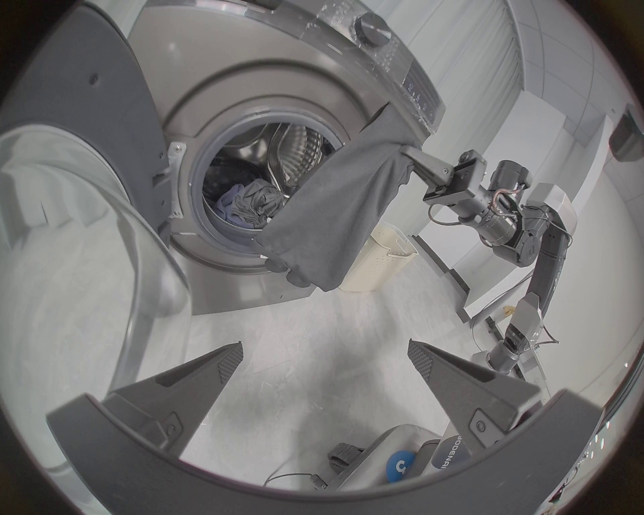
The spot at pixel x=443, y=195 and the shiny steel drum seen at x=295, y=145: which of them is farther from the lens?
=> The shiny steel drum seen at x=295, y=145.
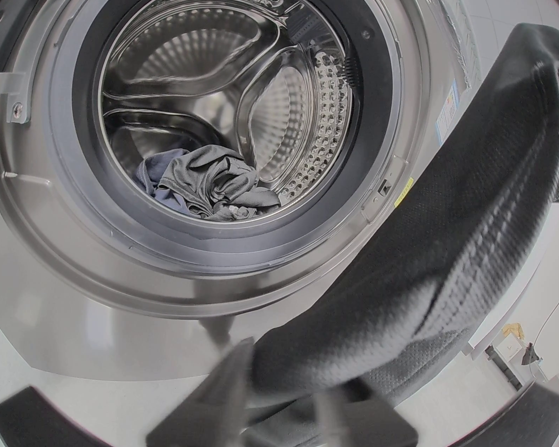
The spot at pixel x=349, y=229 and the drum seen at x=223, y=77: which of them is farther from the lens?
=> The drum seen at x=223, y=77.
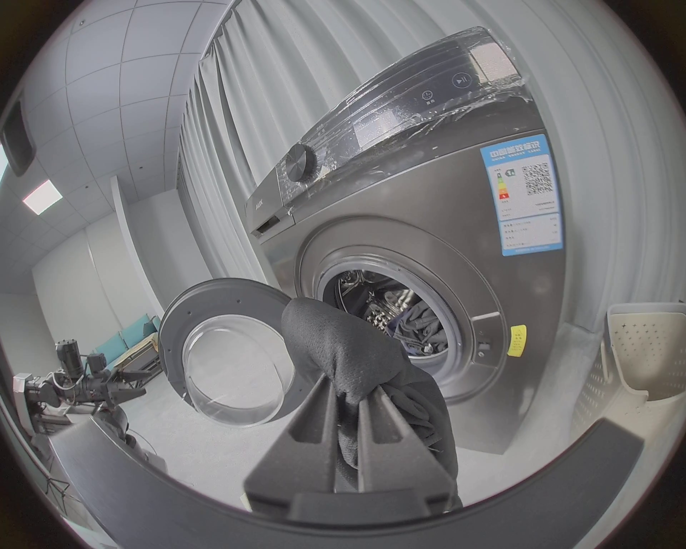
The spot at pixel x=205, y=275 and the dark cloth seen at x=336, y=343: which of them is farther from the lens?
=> The spot at pixel x=205, y=275.
